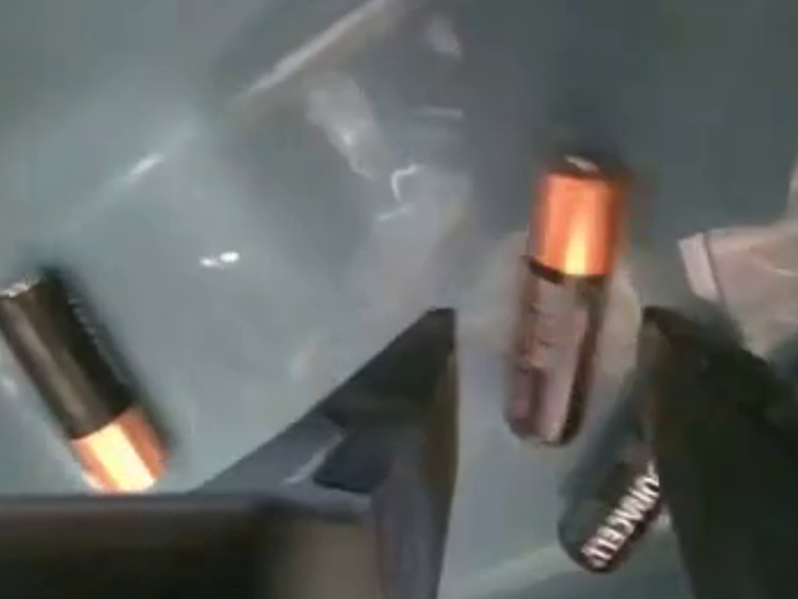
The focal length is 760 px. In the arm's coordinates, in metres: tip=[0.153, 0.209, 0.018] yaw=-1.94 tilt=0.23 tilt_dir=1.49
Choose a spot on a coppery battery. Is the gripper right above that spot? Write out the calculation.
Coppery battery: pixel (564, 289)
Going straight down, the gripper lands at: (572, 288)
Error right in the image ≈ -0.001 m
Error up in the image ≈ 0.000 m
Image right, in the arm's axes = (cos(yaw), sin(yaw)) = (cos(-1.94), sin(-1.94)) = (-0.361, -0.933)
Image up, in the arm's axes = (-sin(yaw), cos(yaw)) = (0.933, -0.361)
Move = error right × image right + error up × image up = -0.001 × (-0.361, -0.933) + 0.000 × (0.933, -0.361) = (0.000, 0.001) m
Target = tip + move = (0.153, 0.209) + (0.000, 0.001) = (0.153, 0.210) m
Length of the move = √(0.000² + 0.001²) = 0.001 m
Lined up (within 0.02 m)? 0.001 < 0.02, so yes
